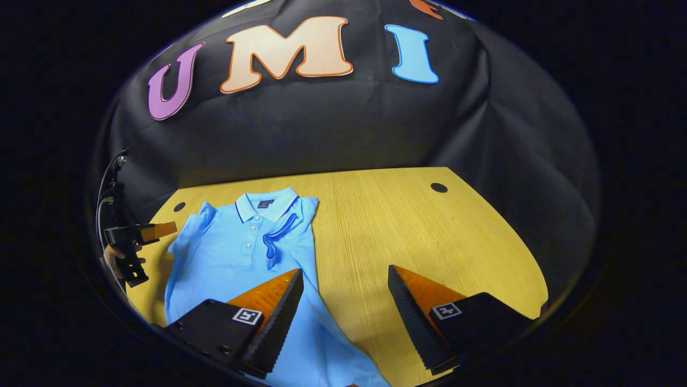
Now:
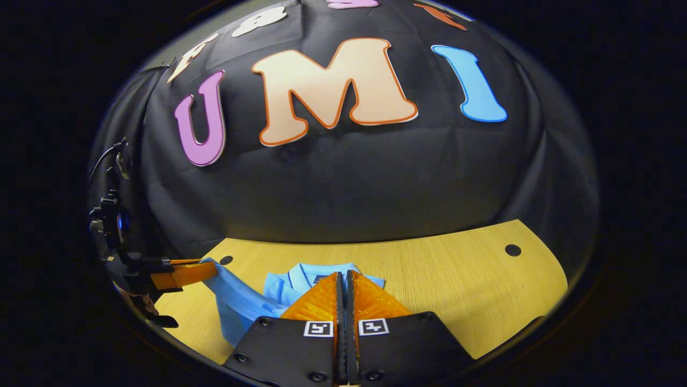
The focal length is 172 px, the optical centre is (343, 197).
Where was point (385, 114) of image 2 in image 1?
[325, 69]
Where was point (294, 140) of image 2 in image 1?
[248, 88]
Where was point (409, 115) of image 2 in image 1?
[345, 71]
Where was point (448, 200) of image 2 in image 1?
[375, 139]
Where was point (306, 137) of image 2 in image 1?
[258, 86]
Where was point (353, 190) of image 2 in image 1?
[292, 127]
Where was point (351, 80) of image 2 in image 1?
[303, 46]
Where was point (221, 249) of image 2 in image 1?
[174, 200]
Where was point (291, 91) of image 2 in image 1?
[253, 54]
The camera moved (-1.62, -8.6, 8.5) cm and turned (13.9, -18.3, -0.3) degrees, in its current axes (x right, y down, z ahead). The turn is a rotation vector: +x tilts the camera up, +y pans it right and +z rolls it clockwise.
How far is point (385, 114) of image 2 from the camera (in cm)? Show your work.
Same point in image 1: (325, 69)
Lens distortion: too large to triangulate
Estimated depth ≈ 30.9 cm
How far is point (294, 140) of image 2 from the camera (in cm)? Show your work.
Same point in image 1: (248, 88)
Lens distortion: too large to triangulate
Estimated depth ≈ 34.9 cm
